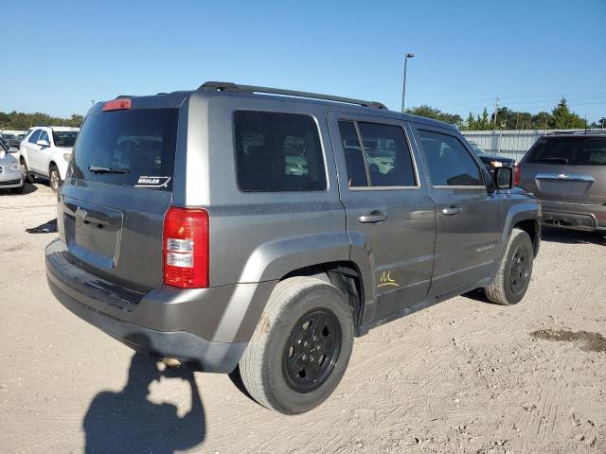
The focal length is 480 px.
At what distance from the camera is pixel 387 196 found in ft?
11.1

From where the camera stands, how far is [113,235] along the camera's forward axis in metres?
2.72

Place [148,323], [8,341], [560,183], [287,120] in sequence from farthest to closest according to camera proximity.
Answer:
[560,183] → [8,341] → [287,120] → [148,323]

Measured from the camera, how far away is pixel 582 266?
6.75m

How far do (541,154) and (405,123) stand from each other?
18.1 ft

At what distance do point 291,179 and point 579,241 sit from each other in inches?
299

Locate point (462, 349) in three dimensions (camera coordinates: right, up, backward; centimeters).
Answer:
(132, -102, -396)

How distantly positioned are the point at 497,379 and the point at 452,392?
436 mm

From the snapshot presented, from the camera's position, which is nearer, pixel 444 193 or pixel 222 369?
pixel 222 369

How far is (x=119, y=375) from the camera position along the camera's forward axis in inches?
130

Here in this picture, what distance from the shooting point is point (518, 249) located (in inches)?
196

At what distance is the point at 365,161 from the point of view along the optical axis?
10.9 feet

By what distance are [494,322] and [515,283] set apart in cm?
72

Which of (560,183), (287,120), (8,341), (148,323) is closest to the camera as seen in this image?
(148,323)

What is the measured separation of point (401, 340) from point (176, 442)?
2.13 metres

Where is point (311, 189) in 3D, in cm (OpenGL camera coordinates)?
(6, 23, -292)

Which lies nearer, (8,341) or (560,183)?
(8,341)

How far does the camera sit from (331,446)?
267 centimetres

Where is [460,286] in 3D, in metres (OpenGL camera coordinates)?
(1.41, -0.53, -4.26)

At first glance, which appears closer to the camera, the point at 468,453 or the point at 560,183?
the point at 468,453

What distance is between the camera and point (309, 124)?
9.83 feet

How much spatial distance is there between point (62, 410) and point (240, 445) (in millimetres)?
1124

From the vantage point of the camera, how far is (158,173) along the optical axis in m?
2.56
